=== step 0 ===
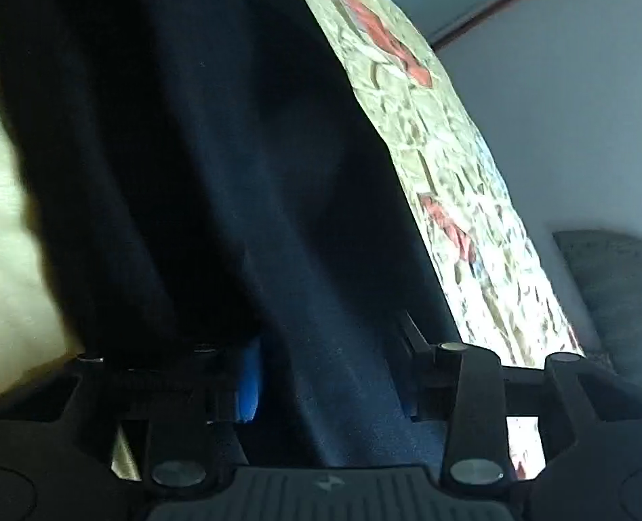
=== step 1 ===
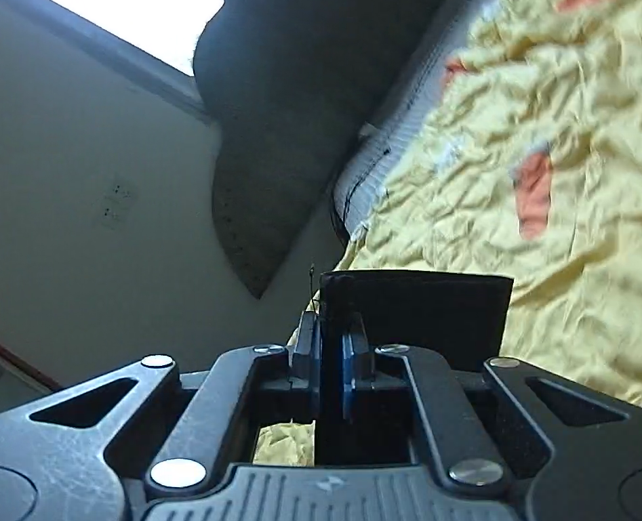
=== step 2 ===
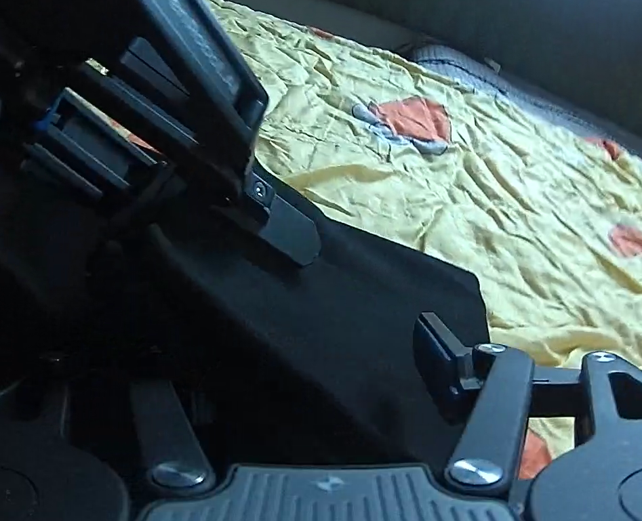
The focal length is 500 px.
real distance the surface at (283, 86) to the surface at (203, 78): 15 inches
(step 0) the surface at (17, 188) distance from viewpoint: 4 inches
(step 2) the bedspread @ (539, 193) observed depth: 19 inches
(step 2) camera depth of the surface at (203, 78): 4 inches
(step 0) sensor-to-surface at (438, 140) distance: 21 inches
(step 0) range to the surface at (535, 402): 3 inches
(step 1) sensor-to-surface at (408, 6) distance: 52 inches
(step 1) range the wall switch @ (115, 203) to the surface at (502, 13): 51 inches
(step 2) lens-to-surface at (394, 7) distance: 53 inches
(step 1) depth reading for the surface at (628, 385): 8 inches
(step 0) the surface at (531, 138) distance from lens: 57 inches
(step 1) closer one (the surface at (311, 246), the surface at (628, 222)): the surface at (628, 222)
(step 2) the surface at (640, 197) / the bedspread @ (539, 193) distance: 10 inches
